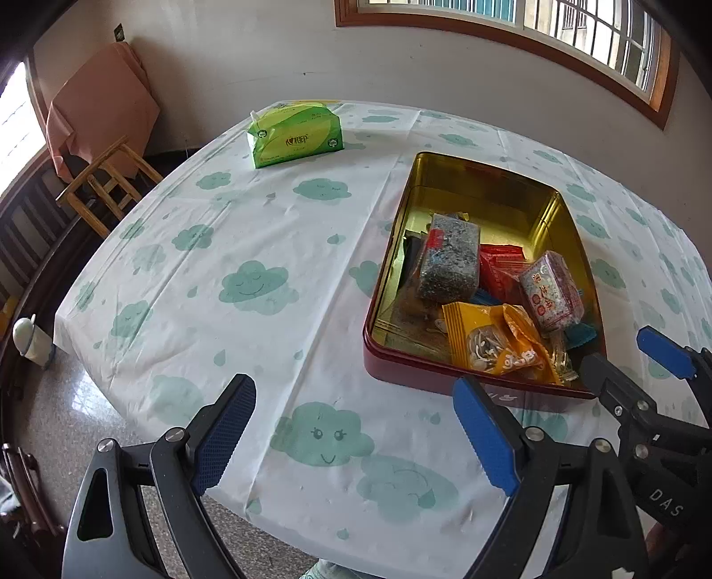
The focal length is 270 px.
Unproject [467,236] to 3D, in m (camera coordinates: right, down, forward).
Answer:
(0.076, -0.045, 0.170)

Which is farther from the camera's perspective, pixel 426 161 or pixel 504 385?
pixel 426 161

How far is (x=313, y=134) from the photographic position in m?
0.328

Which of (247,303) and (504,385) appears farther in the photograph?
(247,303)

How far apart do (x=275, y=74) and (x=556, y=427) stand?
1.623 metres

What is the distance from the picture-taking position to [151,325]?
0.216m

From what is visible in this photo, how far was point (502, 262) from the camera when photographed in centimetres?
20.3

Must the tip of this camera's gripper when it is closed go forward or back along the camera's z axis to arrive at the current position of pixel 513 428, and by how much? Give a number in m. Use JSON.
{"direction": "back", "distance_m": 0.060}

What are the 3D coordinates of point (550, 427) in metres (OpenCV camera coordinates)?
(0.149, 0.095, 0.153)

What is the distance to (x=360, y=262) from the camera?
24.3 centimetres

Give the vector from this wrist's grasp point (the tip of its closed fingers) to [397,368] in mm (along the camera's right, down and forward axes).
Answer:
(25, 3, 25)

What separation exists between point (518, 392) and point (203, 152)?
60.0cm

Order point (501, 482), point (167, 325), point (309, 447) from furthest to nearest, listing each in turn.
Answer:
point (167, 325) > point (309, 447) > point (501, 482)

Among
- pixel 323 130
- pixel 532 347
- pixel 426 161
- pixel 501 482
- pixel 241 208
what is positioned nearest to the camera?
pixel 501 482

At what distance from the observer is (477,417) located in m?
0.086

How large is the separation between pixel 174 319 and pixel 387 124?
0.456 metres

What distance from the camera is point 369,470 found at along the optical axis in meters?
0.152

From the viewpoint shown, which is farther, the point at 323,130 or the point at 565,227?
the point at 323,130

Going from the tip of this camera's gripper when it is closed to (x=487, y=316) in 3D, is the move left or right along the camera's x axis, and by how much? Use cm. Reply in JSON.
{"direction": "right", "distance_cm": 7.5}

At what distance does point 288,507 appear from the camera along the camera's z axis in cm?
13.8

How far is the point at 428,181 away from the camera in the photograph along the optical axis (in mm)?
288

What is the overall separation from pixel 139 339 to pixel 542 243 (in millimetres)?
441

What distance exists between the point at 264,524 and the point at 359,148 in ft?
1.482

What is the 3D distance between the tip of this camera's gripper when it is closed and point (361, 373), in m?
0.060

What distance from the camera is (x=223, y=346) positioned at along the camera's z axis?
8.01 inches

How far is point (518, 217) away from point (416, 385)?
242 millimetres

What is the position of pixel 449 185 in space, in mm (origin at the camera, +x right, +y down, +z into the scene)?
(111, -136, 286)
